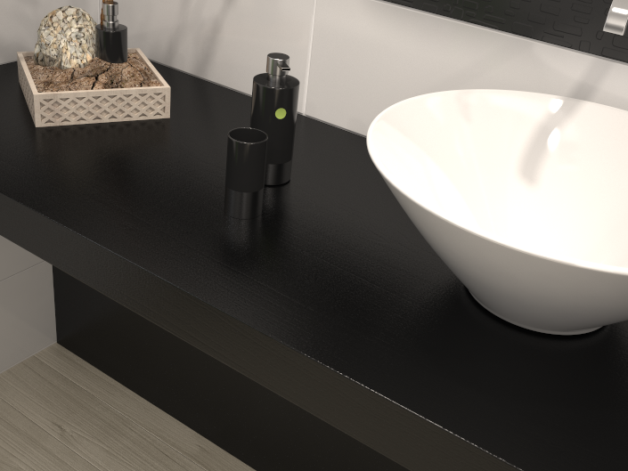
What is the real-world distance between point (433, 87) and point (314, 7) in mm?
306

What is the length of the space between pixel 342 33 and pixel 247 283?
67 centimetres

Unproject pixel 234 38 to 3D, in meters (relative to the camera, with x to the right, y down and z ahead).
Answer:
(-0.18, -0.43, 1.73)

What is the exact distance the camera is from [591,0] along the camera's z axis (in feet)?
4.15

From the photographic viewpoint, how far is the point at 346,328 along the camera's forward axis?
1045 mm

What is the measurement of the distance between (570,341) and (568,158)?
1.11ft

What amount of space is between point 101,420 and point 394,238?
112 cm

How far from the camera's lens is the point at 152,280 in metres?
1.11

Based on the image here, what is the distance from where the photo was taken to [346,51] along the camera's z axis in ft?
5.15

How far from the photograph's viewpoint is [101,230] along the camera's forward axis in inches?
47.1

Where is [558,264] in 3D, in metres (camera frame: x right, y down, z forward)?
(0.26, 0.03, 0.83)

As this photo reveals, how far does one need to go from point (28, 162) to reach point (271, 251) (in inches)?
19.2

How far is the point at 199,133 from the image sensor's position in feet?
5.07

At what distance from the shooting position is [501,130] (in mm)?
1274

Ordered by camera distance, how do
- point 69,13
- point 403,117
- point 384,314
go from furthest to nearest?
point 69,13 > point 403,117 > point 384,314

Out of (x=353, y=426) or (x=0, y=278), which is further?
(x=0, y=278)

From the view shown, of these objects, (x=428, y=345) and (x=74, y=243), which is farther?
(x=74, y=243)

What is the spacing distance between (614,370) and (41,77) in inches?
46.3

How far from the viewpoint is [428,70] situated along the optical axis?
58.3 inches

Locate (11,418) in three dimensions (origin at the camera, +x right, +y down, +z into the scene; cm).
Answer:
(-76, 46, 201)

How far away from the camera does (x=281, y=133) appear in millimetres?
1333

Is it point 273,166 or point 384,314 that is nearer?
point 384,314

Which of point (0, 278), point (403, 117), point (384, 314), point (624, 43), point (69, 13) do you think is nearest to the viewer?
point (384, 314)
